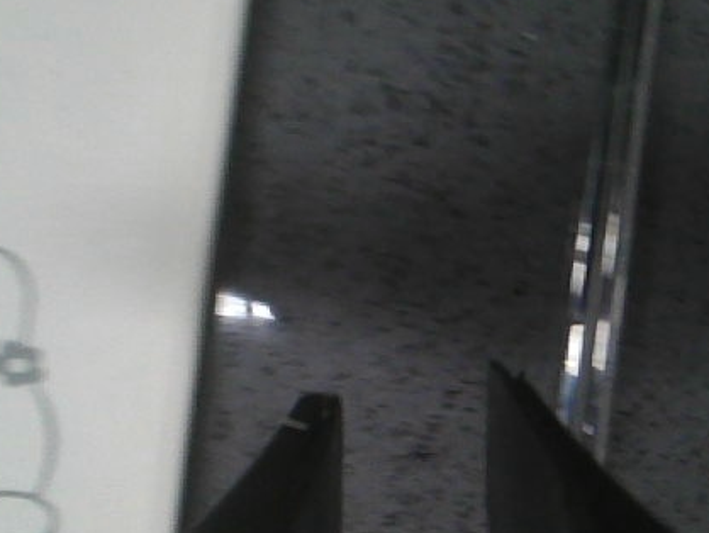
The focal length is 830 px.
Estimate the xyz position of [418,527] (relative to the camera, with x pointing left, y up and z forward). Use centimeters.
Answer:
(-1.6, -6.4, 21.0)

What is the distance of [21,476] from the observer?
203 mm

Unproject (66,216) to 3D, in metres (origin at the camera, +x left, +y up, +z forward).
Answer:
(0.064, 0.011, 0.192)

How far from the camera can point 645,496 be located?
0.690 feet

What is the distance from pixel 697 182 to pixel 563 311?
0.04m

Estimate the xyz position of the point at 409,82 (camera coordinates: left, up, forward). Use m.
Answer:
(-0.013, 0.042, 0.190)

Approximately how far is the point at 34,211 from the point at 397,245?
82 mm

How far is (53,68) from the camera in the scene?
186 millimetres

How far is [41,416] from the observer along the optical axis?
200 millimetres

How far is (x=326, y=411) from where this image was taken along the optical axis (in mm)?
110

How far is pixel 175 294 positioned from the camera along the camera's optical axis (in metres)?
0.20

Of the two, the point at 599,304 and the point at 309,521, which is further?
the point at 599,304

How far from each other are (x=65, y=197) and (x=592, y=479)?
0.465ft

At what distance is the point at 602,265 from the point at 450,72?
59 millimetres

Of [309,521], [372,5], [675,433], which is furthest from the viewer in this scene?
[675,433]

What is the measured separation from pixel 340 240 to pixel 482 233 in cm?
3.4

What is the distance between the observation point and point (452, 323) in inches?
7.89

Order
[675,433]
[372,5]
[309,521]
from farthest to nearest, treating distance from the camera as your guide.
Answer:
[675,433] > [372,5] > [309,521]

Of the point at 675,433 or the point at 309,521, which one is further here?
the point at 675,433

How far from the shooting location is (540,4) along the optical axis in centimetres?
18.7

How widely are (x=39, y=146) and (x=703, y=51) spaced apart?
0.500 ft

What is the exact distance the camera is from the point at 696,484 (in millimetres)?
210

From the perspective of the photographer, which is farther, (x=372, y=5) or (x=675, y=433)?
(x=675, y=433)
